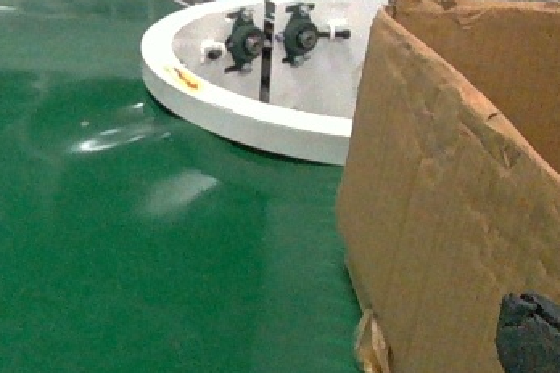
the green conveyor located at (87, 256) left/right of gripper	left
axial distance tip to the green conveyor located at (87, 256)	333mm
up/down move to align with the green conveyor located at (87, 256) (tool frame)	down by 243mm
